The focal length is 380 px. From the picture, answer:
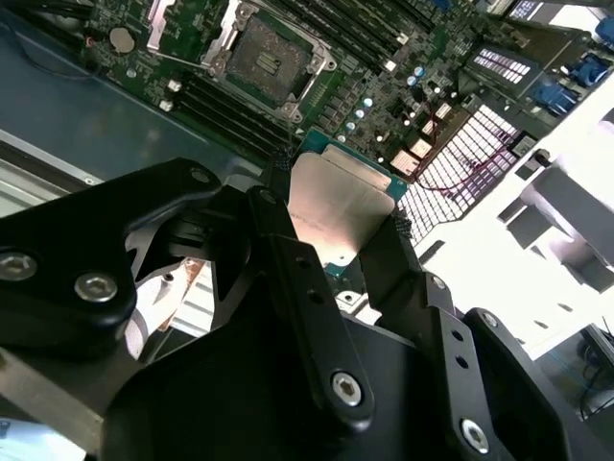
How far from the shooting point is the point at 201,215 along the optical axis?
10.0 centimetres

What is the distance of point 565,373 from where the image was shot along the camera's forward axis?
1910mm

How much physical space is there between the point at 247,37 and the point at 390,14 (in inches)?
4.70

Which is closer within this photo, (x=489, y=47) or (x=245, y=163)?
(x=489, y=47)

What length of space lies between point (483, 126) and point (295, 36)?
0.551 ft

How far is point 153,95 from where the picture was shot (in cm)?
34.5

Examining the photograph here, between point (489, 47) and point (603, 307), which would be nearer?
point (489, 47)

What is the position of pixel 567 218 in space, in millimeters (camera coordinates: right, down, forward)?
(247, -10, 355)

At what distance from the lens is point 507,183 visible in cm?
22.3

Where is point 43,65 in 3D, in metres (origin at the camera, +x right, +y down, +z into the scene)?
(-0.214, -0.133, 0.308)

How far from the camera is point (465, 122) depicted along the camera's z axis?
0.32 metres

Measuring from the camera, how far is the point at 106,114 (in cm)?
30.6

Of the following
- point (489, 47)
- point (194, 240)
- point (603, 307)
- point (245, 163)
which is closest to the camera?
point (194, 240)

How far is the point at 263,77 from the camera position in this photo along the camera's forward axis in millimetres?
334

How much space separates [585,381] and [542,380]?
2428 mm

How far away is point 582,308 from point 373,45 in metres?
0.45

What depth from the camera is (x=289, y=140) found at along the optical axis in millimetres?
365

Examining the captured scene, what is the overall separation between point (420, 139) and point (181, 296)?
1.133 ft

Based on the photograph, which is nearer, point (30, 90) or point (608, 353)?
point (30, 90)

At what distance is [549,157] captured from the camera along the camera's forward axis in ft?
0.70

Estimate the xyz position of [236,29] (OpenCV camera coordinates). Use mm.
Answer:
(-56, -163, 310)

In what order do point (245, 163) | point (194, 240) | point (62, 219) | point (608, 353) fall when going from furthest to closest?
point (608, 353) > point (245, 163) > point (194, 240) > point (62, 219)
